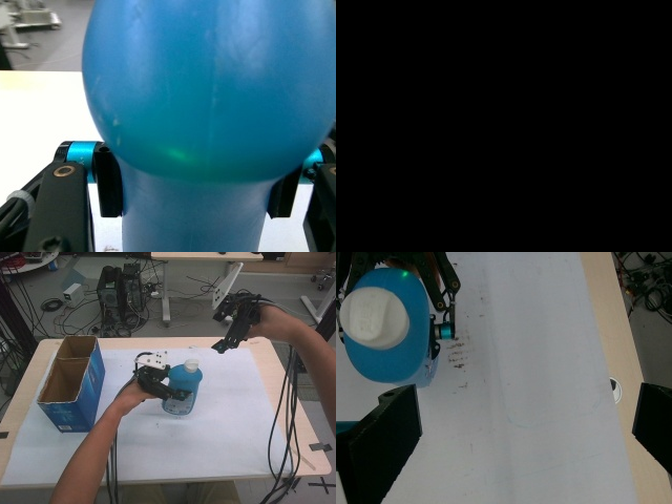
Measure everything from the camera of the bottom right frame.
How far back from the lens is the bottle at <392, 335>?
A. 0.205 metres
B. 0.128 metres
B

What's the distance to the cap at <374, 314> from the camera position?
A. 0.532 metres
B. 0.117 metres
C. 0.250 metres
B

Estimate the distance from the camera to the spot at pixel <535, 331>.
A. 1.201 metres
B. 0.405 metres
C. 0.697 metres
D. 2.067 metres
B

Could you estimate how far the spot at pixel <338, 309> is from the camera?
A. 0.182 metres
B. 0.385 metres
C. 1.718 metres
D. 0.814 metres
A

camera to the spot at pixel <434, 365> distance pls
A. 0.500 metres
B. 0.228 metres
B

